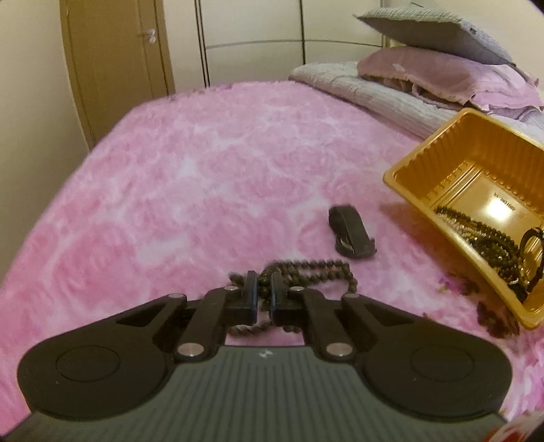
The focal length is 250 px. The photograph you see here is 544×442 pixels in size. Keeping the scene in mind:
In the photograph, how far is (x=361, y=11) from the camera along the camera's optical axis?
1751 mm

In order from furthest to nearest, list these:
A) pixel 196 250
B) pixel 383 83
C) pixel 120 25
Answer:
pixel 120 25
pixel 383 83
pixel 196 250

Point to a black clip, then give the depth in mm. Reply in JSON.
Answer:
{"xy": [352, 231], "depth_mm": 252}

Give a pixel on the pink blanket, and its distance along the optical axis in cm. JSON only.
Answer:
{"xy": [169, 169], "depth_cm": 43.9}

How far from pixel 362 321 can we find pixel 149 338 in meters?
0.065

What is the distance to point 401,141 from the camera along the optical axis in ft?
1.713

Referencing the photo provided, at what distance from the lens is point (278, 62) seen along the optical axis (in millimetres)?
1973

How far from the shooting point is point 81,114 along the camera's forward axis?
1691mm

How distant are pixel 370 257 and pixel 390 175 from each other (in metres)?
0.125

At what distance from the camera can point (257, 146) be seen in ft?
1.693

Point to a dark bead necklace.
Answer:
[306, 272]

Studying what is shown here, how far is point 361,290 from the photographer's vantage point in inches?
8.29

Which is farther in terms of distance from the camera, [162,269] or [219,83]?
[219,83]

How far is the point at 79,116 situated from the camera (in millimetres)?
1693

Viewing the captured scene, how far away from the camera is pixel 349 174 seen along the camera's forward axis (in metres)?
0.404

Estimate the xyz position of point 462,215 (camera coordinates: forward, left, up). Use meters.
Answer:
(0.260, -0.259, -0.002)

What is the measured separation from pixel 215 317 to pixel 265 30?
235.2cm

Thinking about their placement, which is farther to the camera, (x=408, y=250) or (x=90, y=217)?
(x=90, y=217)

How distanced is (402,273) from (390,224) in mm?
82

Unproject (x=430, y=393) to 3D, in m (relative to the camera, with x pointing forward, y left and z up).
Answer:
(0.036, -0.037, -0.040)
